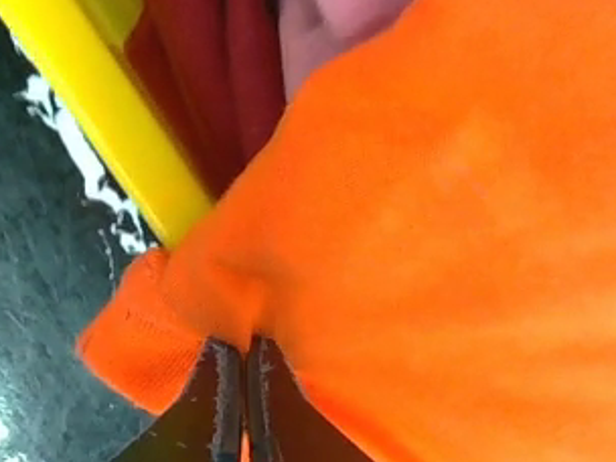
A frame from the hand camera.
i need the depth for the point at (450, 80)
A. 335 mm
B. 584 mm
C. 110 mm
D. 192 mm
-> C
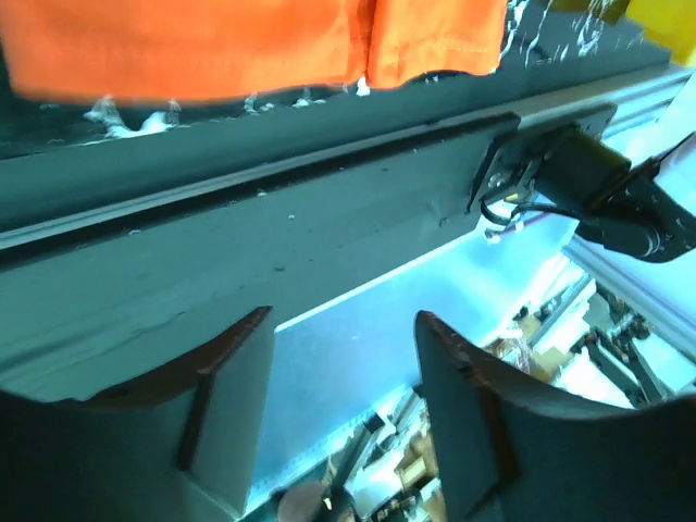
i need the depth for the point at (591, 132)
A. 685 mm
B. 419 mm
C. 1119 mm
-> B
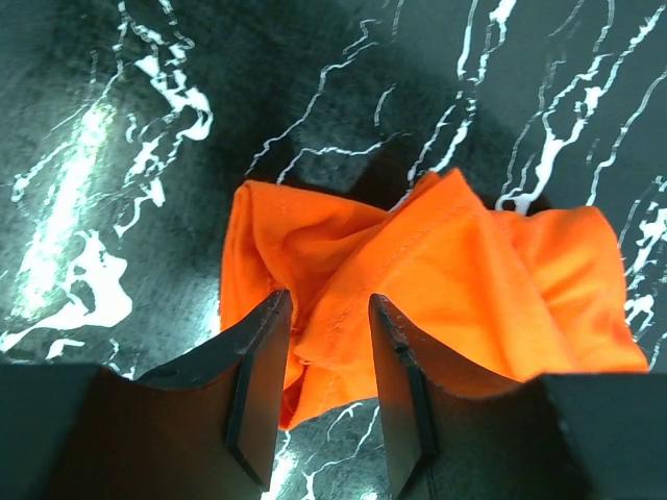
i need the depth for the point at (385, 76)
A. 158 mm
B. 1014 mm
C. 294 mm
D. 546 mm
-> A
